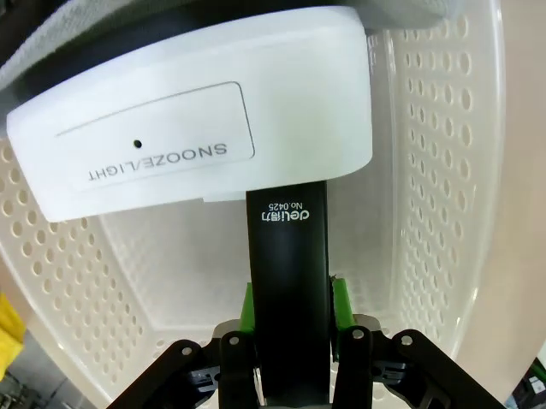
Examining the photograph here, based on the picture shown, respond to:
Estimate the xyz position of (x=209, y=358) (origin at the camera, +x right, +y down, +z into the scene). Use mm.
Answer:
(-23, 54, 99)

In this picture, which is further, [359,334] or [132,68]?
[359,334]

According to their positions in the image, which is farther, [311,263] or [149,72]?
[311,263]

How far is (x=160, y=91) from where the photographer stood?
0.253ft

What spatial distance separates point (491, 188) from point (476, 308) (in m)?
0.172

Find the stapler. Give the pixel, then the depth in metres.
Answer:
(287, 273), 0.103 metres

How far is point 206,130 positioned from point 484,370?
0.347 metres

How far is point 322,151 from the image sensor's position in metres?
0.085

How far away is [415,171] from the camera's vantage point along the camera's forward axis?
0.442ft

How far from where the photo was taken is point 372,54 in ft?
0.428

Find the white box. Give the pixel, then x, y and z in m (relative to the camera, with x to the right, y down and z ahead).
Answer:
(197, 140), at (-0.021, -0.018, 0.084)

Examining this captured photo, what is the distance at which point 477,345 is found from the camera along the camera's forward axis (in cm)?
22.0

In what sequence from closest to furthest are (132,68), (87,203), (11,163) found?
(132,68) → (87,203) → (11,163)

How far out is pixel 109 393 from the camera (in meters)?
0.164

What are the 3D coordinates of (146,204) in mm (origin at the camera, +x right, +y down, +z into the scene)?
(-41, 0, 95)

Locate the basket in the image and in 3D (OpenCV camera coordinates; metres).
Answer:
(431, 179), at (0.068, -0.011, 0.122)

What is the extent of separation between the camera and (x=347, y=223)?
0.568 feet

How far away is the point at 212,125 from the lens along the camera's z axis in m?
0.082

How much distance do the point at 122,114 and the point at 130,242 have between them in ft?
0.434

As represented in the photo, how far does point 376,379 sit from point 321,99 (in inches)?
3.68
